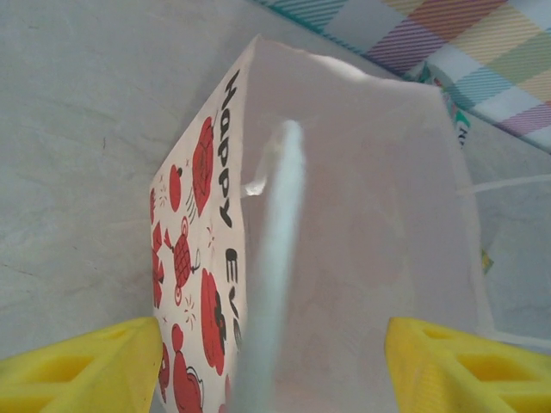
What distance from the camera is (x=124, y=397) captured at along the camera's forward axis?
72 mm

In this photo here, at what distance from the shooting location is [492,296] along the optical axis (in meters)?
0.580

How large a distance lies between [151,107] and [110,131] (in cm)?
5.2

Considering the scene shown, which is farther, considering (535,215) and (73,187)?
(535,215)

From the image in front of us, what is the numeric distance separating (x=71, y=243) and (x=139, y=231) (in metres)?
0.062

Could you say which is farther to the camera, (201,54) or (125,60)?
(201,54)

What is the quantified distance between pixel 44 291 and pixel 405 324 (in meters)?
0.328

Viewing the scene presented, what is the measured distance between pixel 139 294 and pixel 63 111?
200 millimetres

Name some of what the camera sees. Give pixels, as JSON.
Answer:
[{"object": "white handle", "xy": [275, 241]}]

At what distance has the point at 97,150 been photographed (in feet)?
1.132

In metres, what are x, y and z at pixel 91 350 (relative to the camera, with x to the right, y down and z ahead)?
(-0.038, 0.030, 0.071)

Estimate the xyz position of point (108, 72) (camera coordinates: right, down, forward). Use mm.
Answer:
(-176, -147, 364)

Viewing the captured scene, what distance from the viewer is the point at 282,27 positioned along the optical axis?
48.4 centimetres

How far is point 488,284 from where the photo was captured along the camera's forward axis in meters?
0.580

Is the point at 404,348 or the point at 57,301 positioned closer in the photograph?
the point at 404,348

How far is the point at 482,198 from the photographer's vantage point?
618 millimetres

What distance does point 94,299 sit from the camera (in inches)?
12.57

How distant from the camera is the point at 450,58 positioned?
0.552m
